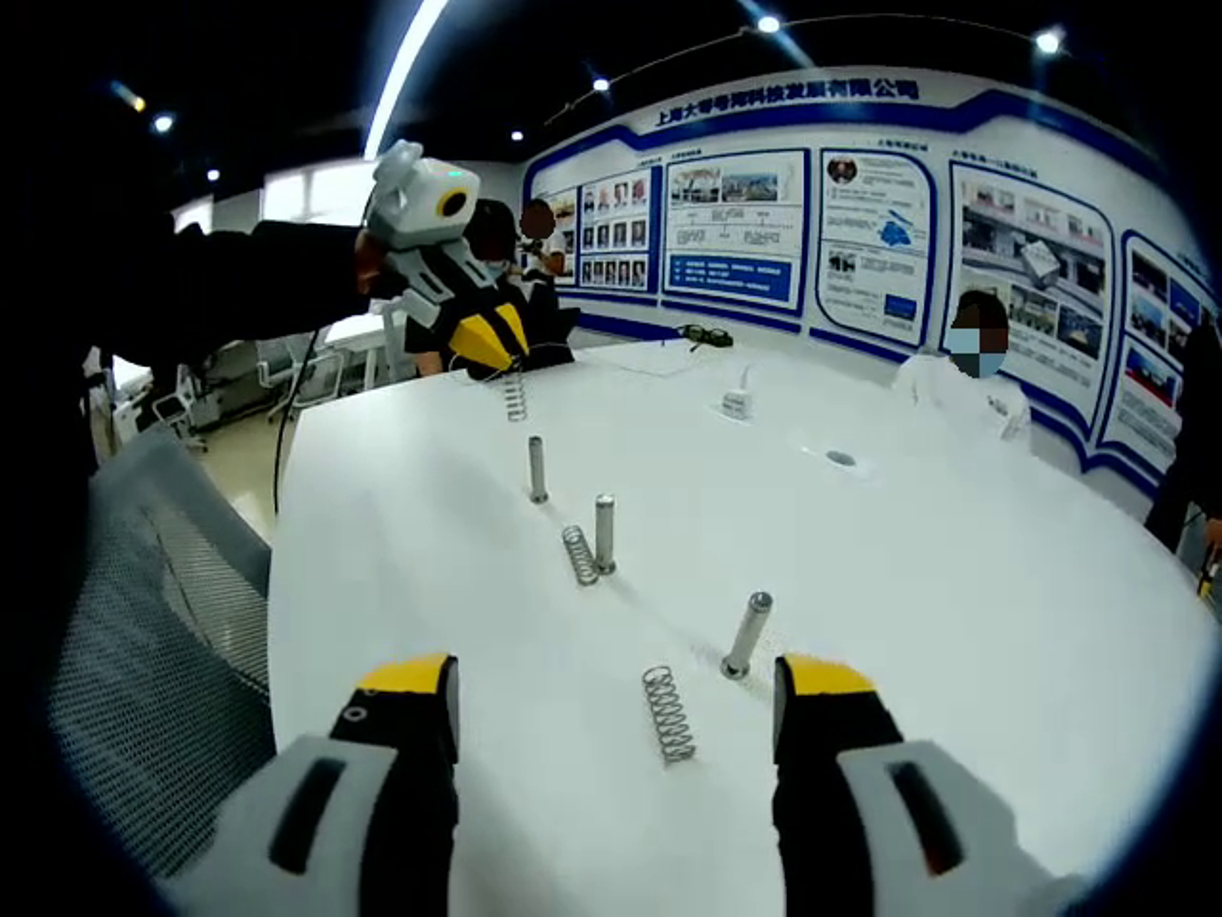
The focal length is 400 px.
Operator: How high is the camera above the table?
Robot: The camera is at 7.4 inches.
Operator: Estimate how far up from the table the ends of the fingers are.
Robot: The tips are 3.0 inches up.
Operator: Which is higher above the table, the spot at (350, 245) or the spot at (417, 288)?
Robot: The spot at (350, 245) is higher.
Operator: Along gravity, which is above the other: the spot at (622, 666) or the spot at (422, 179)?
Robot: It's the spot at (422, 179).
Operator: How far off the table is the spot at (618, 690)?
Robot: It's 0.0 inches up.
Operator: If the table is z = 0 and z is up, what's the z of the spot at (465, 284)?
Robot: Its height is 7.3 inches.
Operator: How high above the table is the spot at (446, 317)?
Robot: Its height is 6.4 inches.
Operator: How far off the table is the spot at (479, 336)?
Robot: It's 5.8 inches up.
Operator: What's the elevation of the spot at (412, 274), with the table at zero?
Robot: It's 7.8 inches up.
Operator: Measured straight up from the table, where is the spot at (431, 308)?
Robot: It's 6.8 inches up.
